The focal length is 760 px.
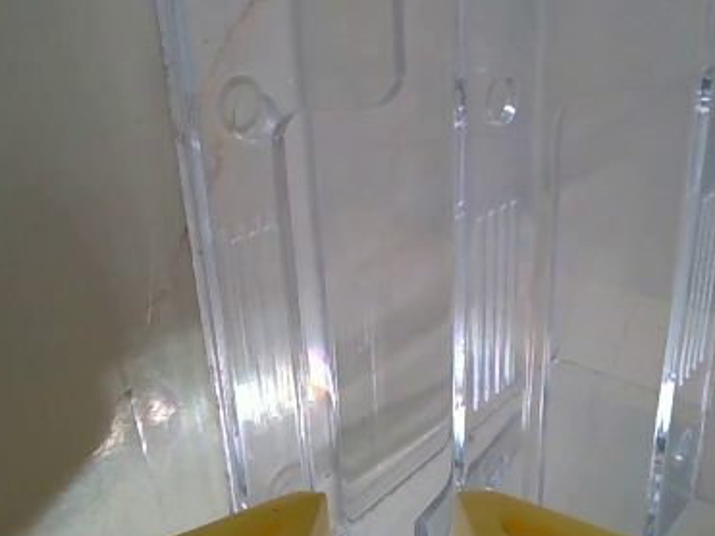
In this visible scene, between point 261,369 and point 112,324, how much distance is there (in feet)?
0.086

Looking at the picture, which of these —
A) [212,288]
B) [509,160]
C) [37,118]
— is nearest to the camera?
[37,118]

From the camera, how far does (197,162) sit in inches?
3.74

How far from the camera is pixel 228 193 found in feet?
0.326

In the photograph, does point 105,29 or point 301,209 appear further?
point 301,209

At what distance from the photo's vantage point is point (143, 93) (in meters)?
0.088

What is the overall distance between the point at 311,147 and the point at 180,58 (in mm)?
24

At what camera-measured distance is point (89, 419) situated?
94 millimetres

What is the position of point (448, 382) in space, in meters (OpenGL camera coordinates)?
(0.019, -0.023, -0.156)

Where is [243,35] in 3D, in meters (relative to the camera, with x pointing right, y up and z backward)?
(-0.014, 0.029, -0.094)

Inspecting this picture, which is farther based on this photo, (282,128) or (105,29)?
(282,128)

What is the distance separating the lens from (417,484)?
156 millimetres

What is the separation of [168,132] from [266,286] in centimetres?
2.7

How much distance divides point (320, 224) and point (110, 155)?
36mm

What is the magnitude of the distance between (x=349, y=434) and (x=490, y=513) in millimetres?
53

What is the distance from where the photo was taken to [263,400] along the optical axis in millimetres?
114

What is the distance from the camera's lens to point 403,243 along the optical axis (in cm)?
13.3

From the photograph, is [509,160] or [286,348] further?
[509,160]

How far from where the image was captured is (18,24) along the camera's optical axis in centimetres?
7.6

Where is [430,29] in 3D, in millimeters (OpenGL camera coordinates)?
(12, 39, -124)

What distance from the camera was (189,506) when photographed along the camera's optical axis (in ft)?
0.361

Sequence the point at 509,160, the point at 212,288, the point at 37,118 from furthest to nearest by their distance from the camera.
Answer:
1. the point at 509,160
2. the point at 212,288
3. the point at 37,118
